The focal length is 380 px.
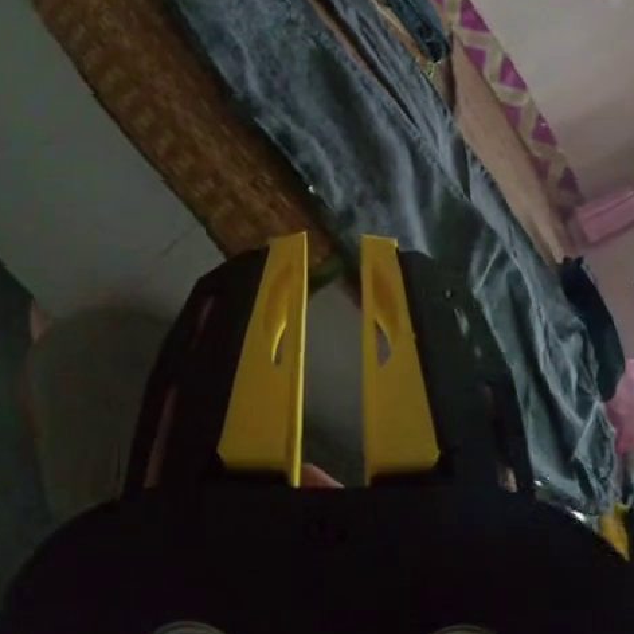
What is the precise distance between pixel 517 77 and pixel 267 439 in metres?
2.22

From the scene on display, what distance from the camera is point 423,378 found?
7.9cm

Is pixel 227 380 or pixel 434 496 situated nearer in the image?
pixel 434 496

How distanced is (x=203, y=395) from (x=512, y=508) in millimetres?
61

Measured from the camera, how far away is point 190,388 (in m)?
0.08

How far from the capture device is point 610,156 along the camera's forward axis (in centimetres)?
167.3

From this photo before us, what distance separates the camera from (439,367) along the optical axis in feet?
0.26

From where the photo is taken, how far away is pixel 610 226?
172.0 cm

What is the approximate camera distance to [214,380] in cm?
8.0

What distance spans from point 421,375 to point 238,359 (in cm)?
4.0

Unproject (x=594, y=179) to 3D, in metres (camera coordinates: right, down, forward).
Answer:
(1.698, -0.764, 1.818)

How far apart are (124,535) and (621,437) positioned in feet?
4.96

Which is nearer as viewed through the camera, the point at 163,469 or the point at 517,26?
the point at 163,469

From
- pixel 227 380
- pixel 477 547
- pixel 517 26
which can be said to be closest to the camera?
pixel 477 547

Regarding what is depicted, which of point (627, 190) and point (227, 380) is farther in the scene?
point (627, 190)

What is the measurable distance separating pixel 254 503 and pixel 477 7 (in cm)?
214.8

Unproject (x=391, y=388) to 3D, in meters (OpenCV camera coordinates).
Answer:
(0.015, 0.015, 0.078)

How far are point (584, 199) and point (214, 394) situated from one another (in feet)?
8.49

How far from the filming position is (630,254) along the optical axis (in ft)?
5.27

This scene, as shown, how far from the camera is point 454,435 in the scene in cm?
6.9

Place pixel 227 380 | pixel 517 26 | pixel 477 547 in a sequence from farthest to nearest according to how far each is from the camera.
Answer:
pixel 517 26 > pixel 227 380 > pixel 477 547

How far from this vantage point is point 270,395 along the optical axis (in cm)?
7.8

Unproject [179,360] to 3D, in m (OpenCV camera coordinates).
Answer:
(-0.031, 0.011, 0.084)
